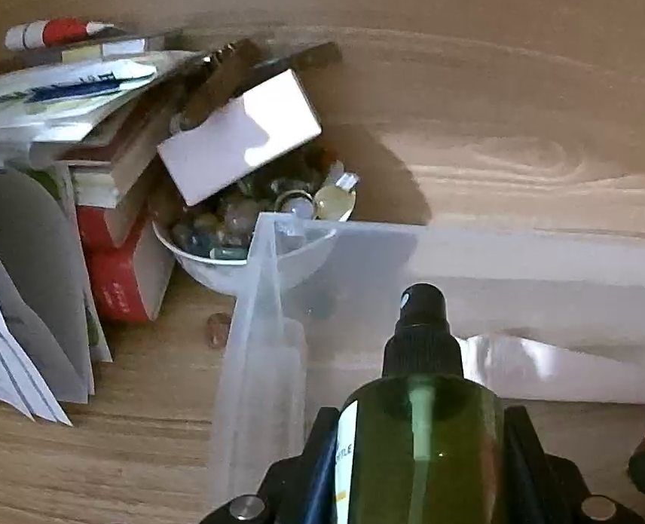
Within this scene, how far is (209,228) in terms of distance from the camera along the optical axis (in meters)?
0.218

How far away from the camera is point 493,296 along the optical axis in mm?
204

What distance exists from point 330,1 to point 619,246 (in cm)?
19.9

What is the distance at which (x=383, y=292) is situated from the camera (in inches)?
8.13

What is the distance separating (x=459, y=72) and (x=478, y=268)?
0.133 meters

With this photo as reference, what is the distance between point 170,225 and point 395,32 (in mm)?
161

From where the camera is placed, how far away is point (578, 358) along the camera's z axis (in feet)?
0.682

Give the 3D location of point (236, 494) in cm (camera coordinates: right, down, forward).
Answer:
(-2.4, 5.8, 10.6)

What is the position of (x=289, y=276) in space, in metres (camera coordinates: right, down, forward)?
(-0.014, 0.006, 0.201)

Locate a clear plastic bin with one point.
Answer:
(500, 239)

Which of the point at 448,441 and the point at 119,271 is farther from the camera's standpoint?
the point at 119,271

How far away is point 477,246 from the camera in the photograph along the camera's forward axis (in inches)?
7.27

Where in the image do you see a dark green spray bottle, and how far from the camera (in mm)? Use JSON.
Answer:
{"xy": [424, 495], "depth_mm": 76}

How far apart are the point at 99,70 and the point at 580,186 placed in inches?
12.18

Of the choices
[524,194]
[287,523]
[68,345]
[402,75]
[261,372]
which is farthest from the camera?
[524,194]

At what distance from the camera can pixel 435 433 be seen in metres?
0.085

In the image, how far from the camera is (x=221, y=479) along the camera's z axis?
10.3 centimetres

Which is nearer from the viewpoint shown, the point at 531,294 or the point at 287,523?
the point at 287,523

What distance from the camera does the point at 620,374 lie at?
0.660 feet
